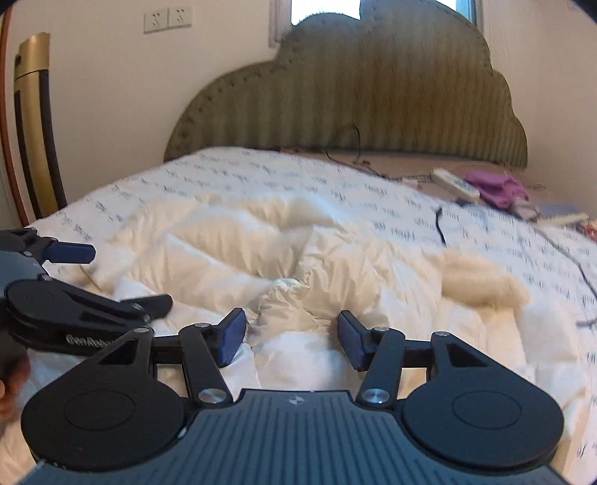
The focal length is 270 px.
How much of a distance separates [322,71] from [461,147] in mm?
832

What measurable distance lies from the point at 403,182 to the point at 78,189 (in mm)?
1146

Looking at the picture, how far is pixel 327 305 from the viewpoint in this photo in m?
0.148

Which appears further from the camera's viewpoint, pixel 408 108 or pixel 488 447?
pixel 408 108

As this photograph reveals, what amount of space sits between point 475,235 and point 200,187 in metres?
0.520

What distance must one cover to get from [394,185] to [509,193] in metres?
0.468

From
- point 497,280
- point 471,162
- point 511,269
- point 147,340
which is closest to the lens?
point 147,340

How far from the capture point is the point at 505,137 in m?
1.222

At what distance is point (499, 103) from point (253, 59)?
1.351 metres

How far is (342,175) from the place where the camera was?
57.2 centimetres

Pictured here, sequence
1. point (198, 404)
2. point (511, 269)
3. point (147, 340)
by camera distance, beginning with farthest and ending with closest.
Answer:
point (511, 269)
point (147, 340)
point (198, 404)

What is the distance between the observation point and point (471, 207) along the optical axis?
520 millimetres

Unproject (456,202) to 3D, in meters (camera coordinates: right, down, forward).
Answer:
(0.426, -0.122, 0.632)

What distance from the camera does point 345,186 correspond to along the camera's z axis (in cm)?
53.0

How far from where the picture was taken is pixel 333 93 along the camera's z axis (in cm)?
89.6

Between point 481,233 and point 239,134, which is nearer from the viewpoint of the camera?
point 481,233

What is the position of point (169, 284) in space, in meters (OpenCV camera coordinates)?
(-0.103, 0.029, 0.214)

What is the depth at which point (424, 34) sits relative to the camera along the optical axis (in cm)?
82.1

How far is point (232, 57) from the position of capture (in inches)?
30.86

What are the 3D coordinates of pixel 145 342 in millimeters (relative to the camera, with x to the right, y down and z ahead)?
(-48, 30, 77)

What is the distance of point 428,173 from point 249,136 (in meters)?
0.664

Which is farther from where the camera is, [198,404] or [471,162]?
[471,162]

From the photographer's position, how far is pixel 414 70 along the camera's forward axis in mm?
908
